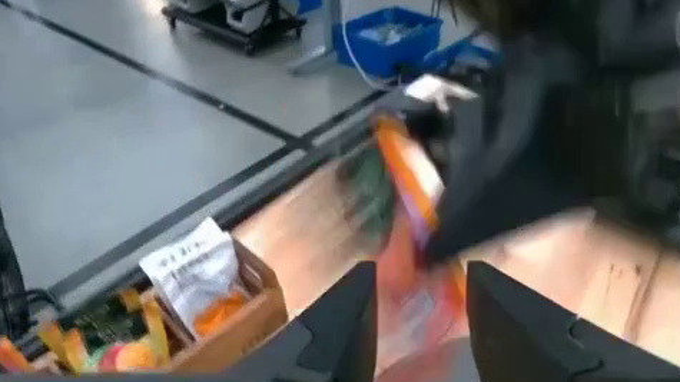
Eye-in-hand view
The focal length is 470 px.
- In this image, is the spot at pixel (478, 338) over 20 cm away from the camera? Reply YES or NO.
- NO
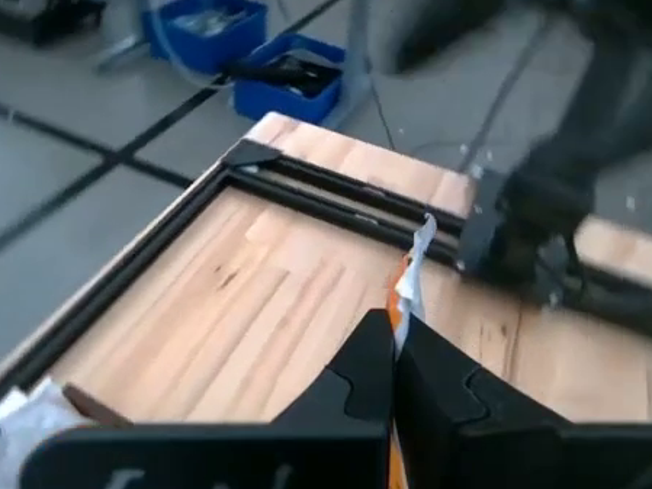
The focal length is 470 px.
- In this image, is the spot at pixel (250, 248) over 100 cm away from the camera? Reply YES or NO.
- NO
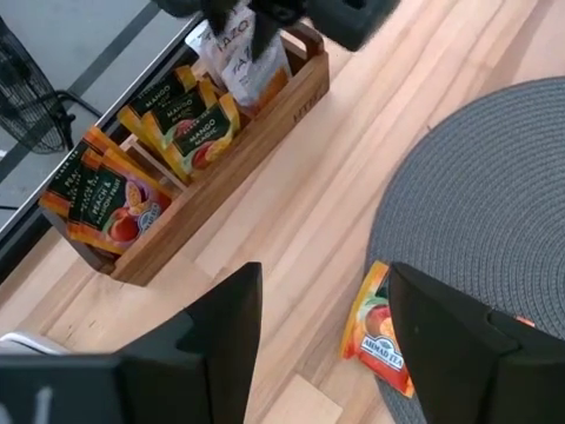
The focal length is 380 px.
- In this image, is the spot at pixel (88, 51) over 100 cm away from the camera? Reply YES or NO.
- YES
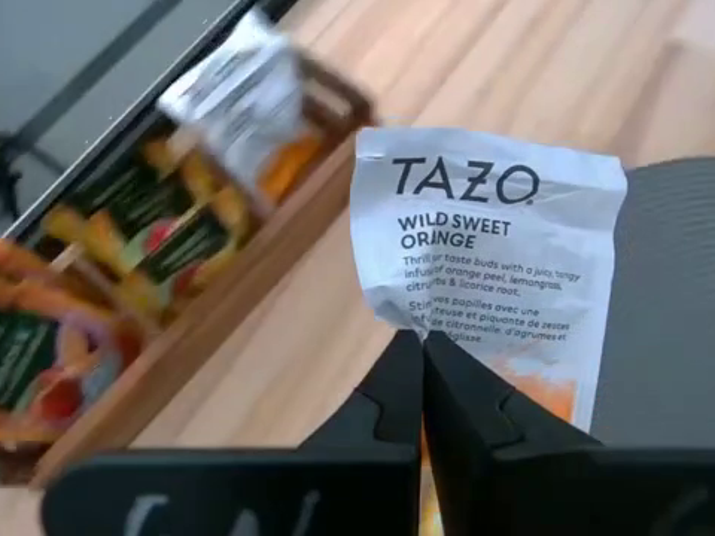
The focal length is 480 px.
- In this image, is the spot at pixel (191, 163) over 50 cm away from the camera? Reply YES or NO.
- NO
